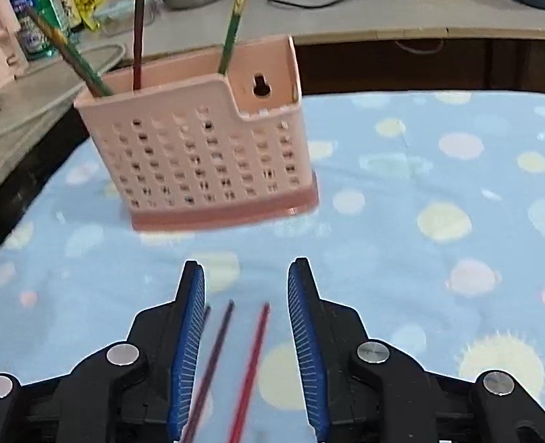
1. Depth to the cluttered counter at pixel (x=378, y=15), please.
[1] 13.9 in [2] 24.9 in
[2]
2. Quick check: how far is the pink holder at pixel (x=202, y=150) from the bench at pixel (x=479, y=191)?
[1] 9.9 in [2] 2.8 in [3] 1.5 in [4] 5.2 in
[1]
3. If I'm looking through this camera, how far away is the bench at pixel (x=479, y=191)?
[1] 23.0 in [2] 13.9 in
[2]
4. Where along the depth axis is the point at (x=122, y=75), counting from the camera?
[1] 13.7 in [2] 2.5 in [3] 4.4 in [4] 7.7 in
[1]
